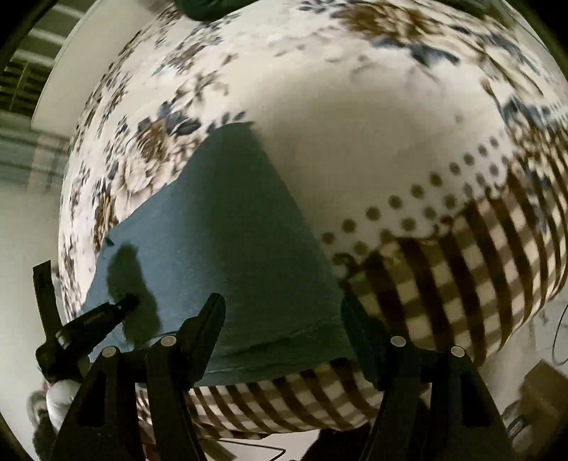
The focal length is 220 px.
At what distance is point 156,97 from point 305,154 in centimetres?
37.1

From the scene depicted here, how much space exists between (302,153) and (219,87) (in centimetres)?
17.9

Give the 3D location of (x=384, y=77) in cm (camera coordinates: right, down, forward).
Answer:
(9.7, -15.6, 15.3)

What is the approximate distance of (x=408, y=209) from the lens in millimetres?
146

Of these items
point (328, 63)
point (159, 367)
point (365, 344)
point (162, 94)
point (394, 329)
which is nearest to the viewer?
point (159, 367)

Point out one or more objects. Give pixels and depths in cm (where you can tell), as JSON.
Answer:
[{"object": "box", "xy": [536, 397]}, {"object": "bedspread", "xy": [355, 142], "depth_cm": 16.5}, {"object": "pants", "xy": [227, 227]}]

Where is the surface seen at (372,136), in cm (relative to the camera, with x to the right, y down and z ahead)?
(7.4, -8.6, 15.9)

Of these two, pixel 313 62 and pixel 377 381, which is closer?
pixel 377 381

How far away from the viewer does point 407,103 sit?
0.145 metres

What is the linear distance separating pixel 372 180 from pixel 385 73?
120 millimetres

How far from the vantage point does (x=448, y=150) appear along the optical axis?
132mm

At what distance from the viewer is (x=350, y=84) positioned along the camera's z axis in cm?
16.7

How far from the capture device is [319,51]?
182mm

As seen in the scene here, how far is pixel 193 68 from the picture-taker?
0.277m

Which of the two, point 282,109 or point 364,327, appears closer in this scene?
point 364,327

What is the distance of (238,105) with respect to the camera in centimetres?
21.9

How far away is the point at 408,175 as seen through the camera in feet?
0.483

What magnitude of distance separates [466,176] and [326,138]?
12.5 centimetres
